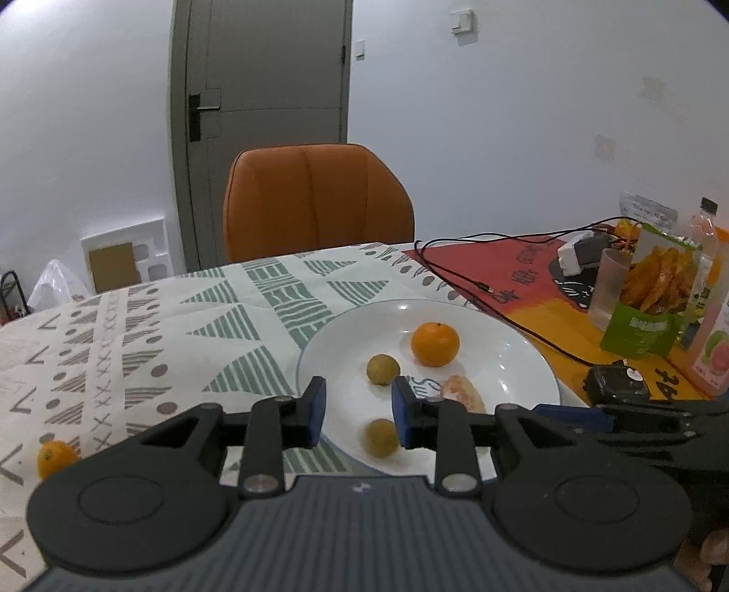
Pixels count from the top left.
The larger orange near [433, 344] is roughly 0.044 m across.
